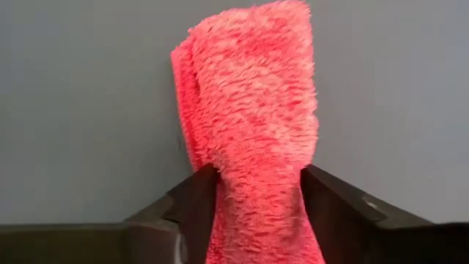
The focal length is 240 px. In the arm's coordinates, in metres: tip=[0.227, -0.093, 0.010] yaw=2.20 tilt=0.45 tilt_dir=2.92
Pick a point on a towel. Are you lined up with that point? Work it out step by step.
Towel: at (252, 139)
Where the gripper would land: (258, 175)
Error right in the picture ≈ -0.008 m
Error up in the picture ≈ 0.017 m
Picture right, in the arm's axes = (cos(yaw), sin(yaw)) = (cos(2.20), sin(2.20)) = (-0.589, 0.808)
Picture up, in the arm's axes = (-sin(yaw), cos(yaw)) = (-0.808, -0.589)
Move = error right × picture right + error up × picture up = -0.008 × (-0.589, 0.808) + 0.017 × (-0.808, -0.589) = (-0.009, -0.016) m
Target = tip + move = (0.227, -0.093) + (-0.009, -0.016) = (0.218, -0.109) m
Length of the move = √((-0.009)² + (-0.016)²) = 0.018 m
Lined up (within 0.02 m)? 0.018 < 0.02, so yes
